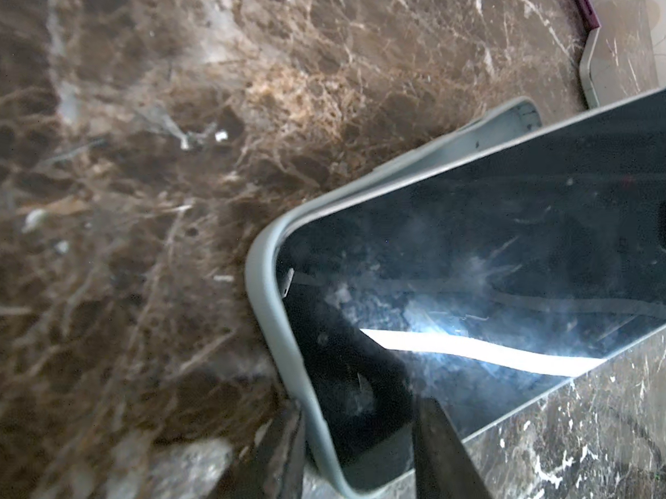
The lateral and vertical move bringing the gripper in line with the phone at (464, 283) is 1.2 inches right and 0.9 inches up.
